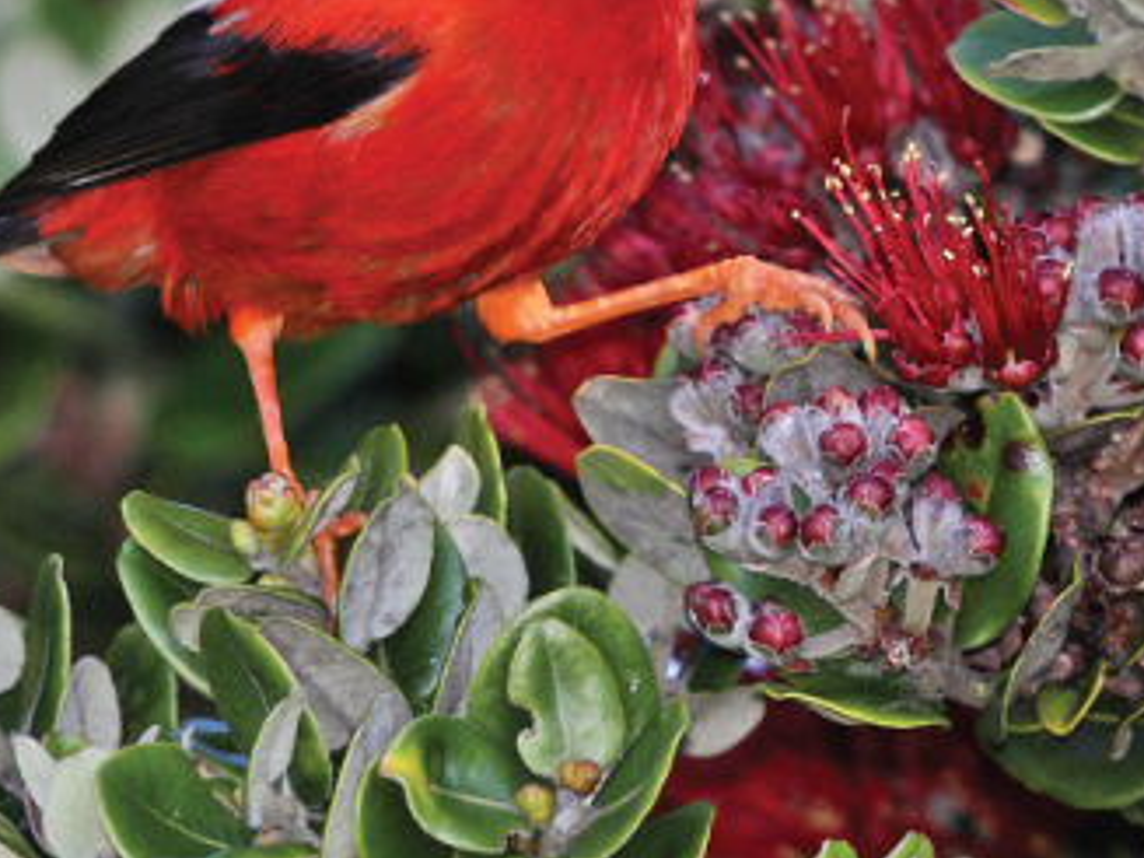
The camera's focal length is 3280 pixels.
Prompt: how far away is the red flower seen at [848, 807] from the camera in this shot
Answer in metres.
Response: 0.38 m.

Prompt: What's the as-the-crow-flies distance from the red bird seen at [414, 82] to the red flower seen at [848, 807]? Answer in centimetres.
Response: 10 cm.

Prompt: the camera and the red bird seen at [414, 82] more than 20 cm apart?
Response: Yes.

